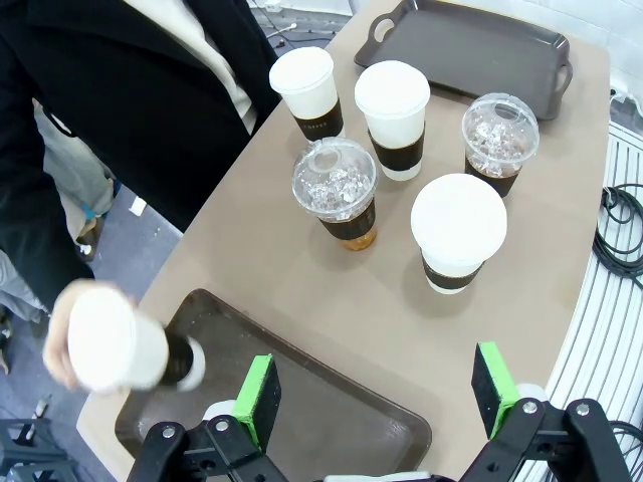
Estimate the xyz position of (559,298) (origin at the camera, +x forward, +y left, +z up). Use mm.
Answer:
(405, -313, -69)

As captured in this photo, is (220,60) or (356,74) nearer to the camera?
(220,60)

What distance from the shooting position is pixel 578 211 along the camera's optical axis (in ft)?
1.441

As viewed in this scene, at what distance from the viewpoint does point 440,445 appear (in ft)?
1.236

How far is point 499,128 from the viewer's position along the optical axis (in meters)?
0.347

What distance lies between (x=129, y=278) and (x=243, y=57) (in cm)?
156.3

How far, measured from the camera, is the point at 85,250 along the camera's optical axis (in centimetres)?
186.9

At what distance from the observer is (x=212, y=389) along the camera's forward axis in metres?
0.472

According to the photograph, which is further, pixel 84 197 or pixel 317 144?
pixel 84 197

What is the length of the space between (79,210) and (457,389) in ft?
7.181

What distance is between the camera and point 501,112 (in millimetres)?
343

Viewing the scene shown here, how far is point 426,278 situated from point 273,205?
0.856ft

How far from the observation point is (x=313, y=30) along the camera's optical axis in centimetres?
235.2

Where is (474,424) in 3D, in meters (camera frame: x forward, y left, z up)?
(0.376, -0.185, -0.215)

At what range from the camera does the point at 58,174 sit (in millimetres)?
1659

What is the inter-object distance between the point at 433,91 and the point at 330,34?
2.109m

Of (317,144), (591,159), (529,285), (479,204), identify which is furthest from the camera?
(591,159)

